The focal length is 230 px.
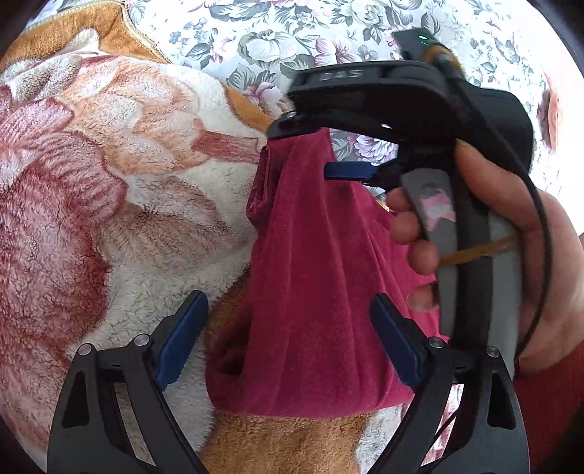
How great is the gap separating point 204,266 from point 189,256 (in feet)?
0.033

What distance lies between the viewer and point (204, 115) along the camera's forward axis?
7.03 inches

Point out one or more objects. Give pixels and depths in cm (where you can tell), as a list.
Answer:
- red garment [310, 292]
- blanket [110, 182]: 9.4 cm

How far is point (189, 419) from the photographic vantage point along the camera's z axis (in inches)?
2.89

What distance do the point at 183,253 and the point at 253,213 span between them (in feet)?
0.148

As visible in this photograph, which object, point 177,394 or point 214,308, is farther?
point 214,308

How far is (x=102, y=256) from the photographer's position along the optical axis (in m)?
0.081

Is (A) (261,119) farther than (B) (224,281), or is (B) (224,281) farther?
(A) (261,119)

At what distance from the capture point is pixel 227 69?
0.213 m

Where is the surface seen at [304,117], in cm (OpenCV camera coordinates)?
(0.9, -7.3, 12.0)

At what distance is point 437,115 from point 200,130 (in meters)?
0.173

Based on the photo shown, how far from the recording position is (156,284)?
97mm

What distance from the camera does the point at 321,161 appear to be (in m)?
0.187

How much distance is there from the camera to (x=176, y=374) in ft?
0.217

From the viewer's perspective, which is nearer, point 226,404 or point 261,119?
point 226,404

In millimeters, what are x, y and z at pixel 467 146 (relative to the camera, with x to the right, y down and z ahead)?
(72, -37, 64)

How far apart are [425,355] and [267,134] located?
173 mm

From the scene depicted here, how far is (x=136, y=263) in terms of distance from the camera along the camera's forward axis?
0.094 meters
